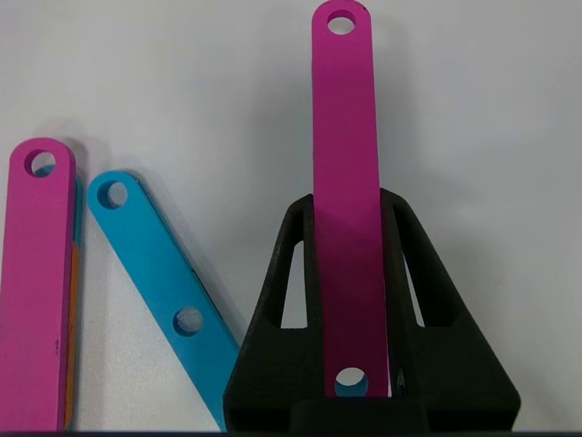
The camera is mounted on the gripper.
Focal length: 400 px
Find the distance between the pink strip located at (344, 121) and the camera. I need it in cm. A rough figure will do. 13
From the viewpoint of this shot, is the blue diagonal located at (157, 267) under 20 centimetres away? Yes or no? Yes
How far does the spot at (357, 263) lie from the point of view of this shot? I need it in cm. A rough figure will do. 12
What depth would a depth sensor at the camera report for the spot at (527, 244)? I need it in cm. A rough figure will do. 14
